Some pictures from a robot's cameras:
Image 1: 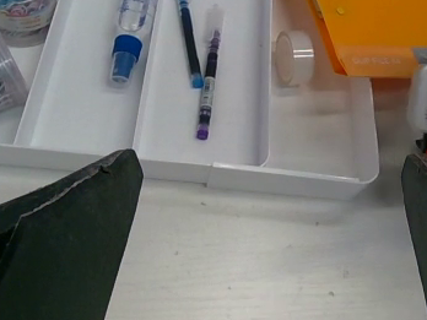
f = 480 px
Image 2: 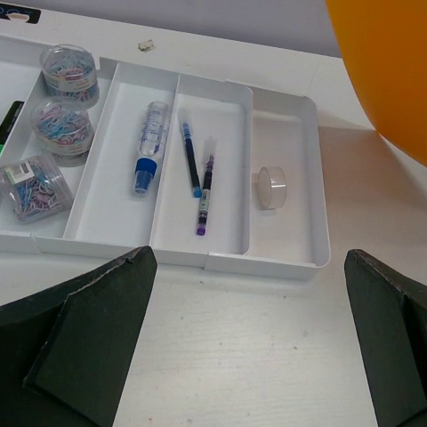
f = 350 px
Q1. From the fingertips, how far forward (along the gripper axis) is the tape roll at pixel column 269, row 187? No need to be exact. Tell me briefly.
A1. 208 millimeters forward.

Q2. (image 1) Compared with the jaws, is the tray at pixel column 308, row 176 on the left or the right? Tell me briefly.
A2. Should be right.

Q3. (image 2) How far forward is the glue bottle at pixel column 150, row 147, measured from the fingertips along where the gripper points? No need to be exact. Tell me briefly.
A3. Roughly 241 millimeters ahead of the tips.

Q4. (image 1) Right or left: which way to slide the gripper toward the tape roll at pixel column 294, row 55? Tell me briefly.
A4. Right, that's it.

